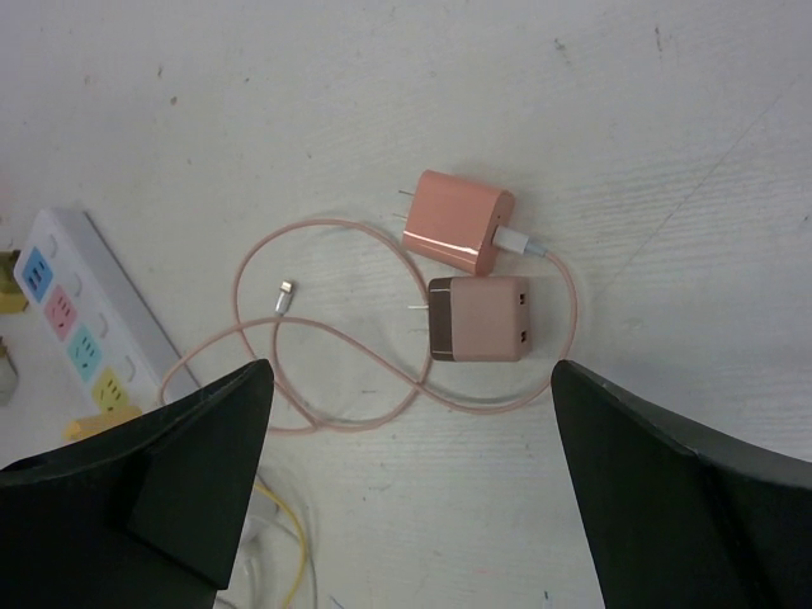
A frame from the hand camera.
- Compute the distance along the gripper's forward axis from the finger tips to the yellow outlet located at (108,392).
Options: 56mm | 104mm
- 104mm
